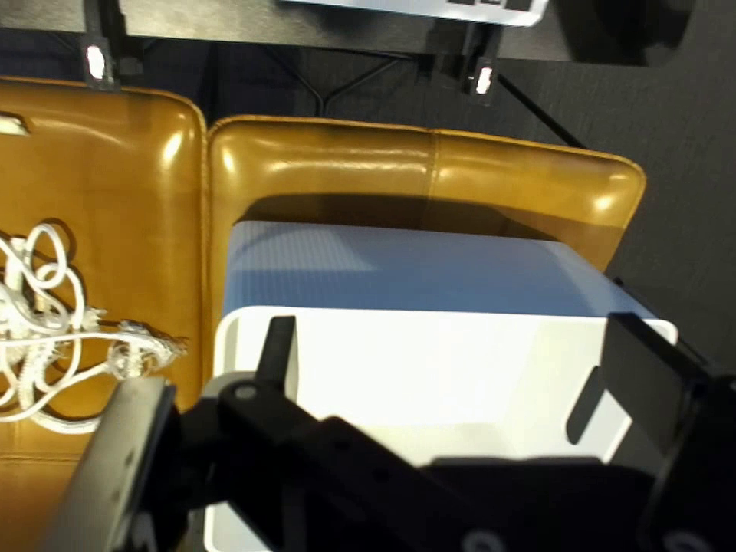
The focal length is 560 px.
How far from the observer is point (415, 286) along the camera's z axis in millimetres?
451

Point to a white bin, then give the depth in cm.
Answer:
[399, 264], 48.1 cm

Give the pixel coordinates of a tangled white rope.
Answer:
(24, 318)

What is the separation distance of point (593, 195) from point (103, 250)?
490 millimetres

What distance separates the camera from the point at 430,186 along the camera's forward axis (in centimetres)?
56.0

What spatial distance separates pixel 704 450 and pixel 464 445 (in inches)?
25.54

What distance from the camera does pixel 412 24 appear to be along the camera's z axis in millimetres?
426

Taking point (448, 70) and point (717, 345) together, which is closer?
point (448, 70)

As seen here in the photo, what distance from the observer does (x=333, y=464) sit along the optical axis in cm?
8.8

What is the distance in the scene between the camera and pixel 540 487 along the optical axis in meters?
0.090

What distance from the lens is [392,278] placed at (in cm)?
45.4

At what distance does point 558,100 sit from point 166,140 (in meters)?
1.159

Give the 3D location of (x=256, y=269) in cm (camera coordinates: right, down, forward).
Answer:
(-8.8, -0.5, 43.9)

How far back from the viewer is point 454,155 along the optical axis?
55.6 centimetres

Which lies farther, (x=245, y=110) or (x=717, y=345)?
(x=717, y=345)

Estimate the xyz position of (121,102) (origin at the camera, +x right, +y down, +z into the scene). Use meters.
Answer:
(-0.203, -0.143, 0.458)

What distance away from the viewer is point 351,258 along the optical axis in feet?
1.563

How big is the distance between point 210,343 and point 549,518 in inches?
21.33
